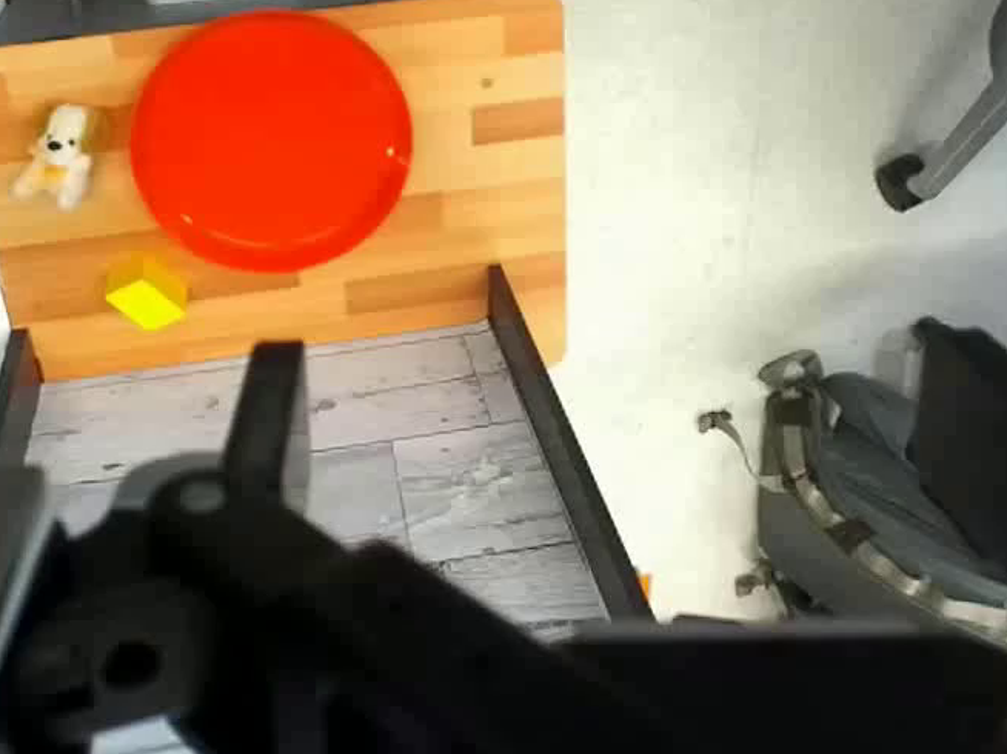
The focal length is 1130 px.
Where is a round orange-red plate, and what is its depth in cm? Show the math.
Location: (273, 122)
Edge pixels: (131, 142), (411, 142)
Apparent size = 411 − 131 = 280 px
Real size ≈ 17.7 cm
Distance = focal length × real size ÷ apparent size = 1130 × 17.7 ÷ 280 = 71.4 cm
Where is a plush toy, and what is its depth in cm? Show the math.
Location: (60, 163)
Edge pixels: (49, 191), (86, 110)
Apparent size = √((86 − 49)² + (191 − 110)²) = 89 px
Real size ≈ 5.7 cm
Distance = focal length × real size ÷ apparent size = 1130 × 5.7 ÷ 89 = 72.4 cm
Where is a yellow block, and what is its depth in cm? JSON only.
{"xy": [142, 286], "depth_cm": 71.2}
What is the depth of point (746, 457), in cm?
164.7
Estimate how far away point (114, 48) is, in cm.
70.6
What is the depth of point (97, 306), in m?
0.78
